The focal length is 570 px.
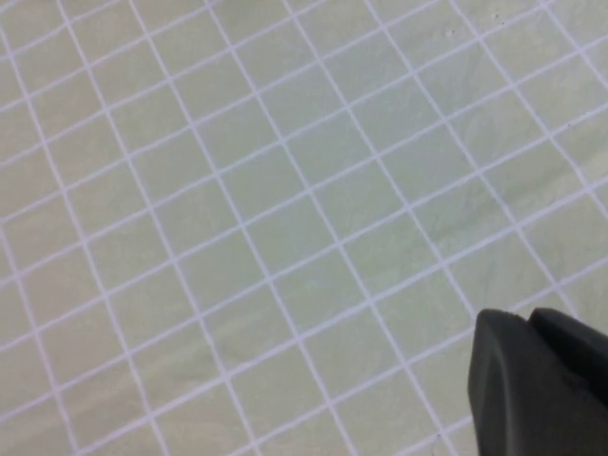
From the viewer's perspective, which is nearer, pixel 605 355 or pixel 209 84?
pixel 605 355

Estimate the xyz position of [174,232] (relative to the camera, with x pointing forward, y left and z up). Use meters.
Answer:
(0.369, 0.081, 0.002)

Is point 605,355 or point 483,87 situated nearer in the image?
point 605,355

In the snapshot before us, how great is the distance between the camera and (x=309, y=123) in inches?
14.64

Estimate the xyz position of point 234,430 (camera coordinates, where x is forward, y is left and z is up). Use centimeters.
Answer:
(33.1, 3.8, -11.2)

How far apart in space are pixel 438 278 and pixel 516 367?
0.24 metres

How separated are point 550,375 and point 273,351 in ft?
0.87

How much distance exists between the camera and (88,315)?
36.8 cm

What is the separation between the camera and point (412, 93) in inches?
14.24

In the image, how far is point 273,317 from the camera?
1.125ft

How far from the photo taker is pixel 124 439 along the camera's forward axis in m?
0.34

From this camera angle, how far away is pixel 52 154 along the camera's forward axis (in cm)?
40.7

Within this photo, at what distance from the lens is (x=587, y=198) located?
0.32 m

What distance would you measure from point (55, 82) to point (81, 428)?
0.807ft

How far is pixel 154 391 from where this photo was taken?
349 millimetres

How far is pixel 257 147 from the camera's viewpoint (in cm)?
37.7

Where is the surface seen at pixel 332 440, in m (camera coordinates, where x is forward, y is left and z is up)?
(0.317, -0.018, -0.113)

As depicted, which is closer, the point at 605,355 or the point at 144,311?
the point at 605,355

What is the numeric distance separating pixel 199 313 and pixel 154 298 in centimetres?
3.1

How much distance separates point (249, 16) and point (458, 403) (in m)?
0.28

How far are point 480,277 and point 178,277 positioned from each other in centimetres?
18.1
